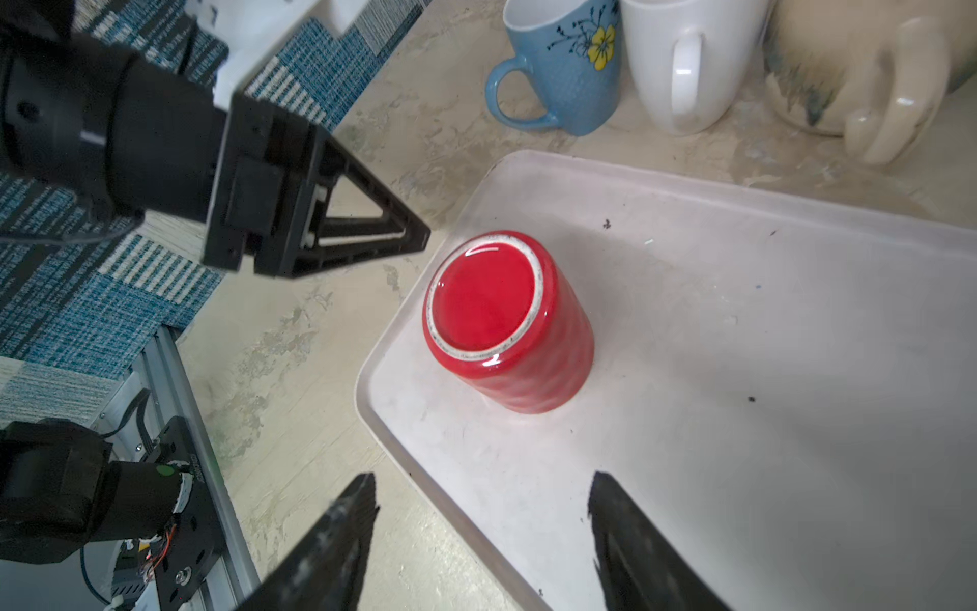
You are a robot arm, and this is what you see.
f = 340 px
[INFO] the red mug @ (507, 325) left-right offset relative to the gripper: 0.4 inches right
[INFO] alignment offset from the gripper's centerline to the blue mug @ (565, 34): 2.1 inches right, 5.4 inches up
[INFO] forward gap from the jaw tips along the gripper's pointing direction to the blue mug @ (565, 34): 8.9 inches
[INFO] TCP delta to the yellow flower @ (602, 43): 3.3 inches right, 5.3 inches up, 9.3 inches forward
